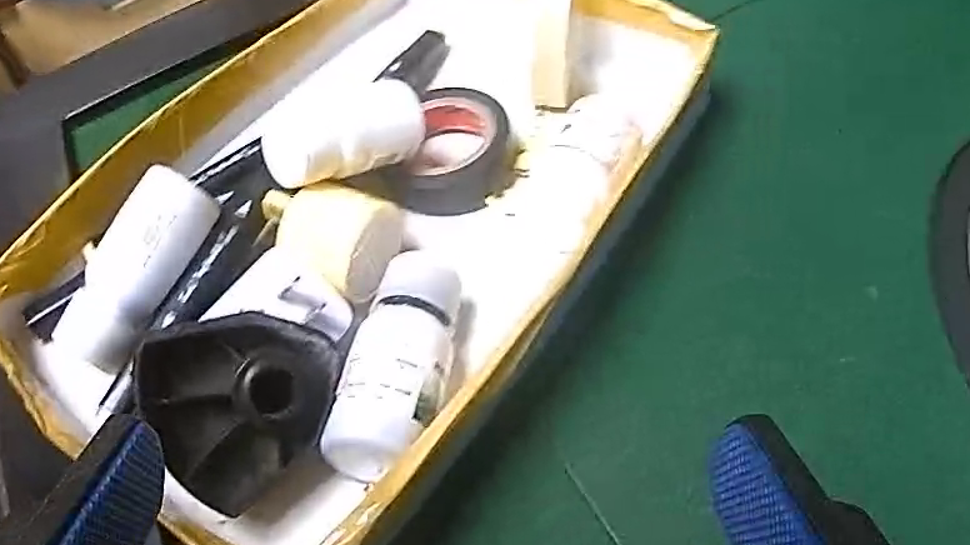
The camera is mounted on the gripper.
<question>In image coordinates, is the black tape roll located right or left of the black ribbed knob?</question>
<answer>Right.</answer>
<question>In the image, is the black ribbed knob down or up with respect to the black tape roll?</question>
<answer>Down.</answer>
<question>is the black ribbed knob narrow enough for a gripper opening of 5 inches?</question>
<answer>Yes.</answer>
